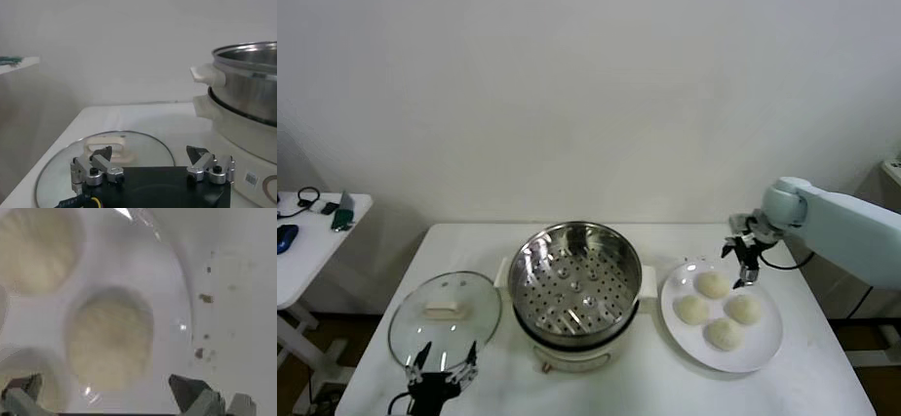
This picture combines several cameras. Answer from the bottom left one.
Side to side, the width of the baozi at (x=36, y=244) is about 9 cm.
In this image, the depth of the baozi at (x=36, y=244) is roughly 31 cm.
